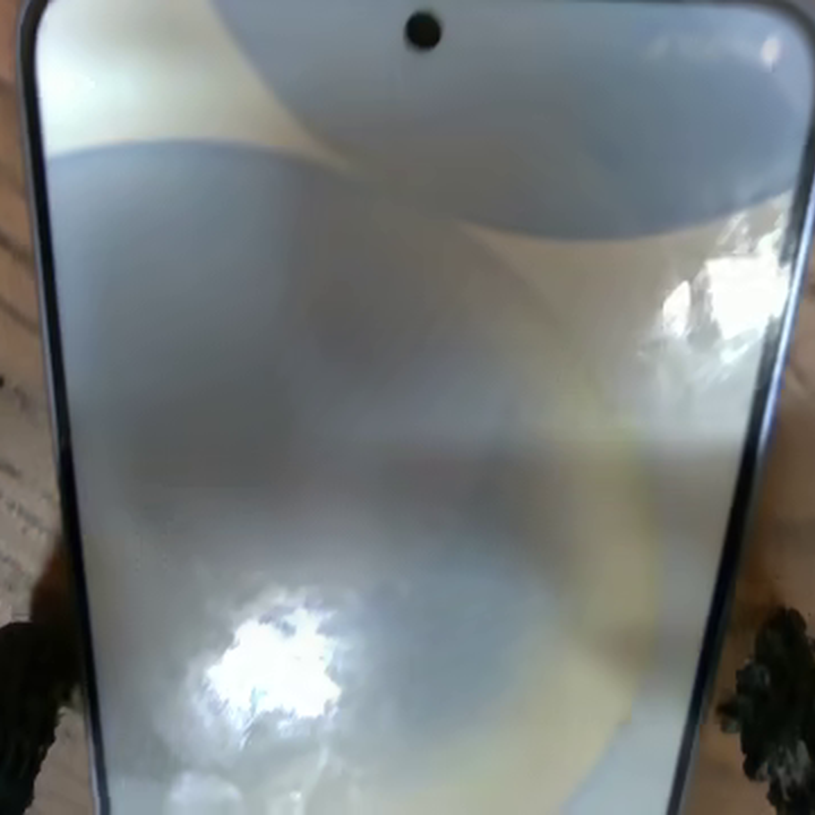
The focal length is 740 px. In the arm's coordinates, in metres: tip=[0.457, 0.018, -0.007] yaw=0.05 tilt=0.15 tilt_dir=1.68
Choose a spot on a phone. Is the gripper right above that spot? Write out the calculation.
Phone: at (422, 225)
Going straight down, the gripper lands at: (404, 668)
Gap right in the image: about 0.002 m
Gap up in the image: about 0.056 m
Image right, in the arm's axes = (cos(yaw), sin(yaw)) = (cos(0.05), sin(0.05)) = (0.999, 0.050)
Image up, in the arm's axes = (-sin(yaw), cos(yaw)) = (-0.050, 0.999)
Move = gap right * image right + gap up * image up = 0.002 * (0.999, 0.050) + 0.056 * (-0.050, 0.999) = (-0.001, 0.056) m
Target = tip + move = (0.457, 0.018) + (-0.001, 0.056) = (0.456, 0.074) m
Distance to move = sqrt((-0.001)^2 + 0.056^2) = 0.056 m
Lined up (within 0.02 m)? 0.056 >= 0.02, so no
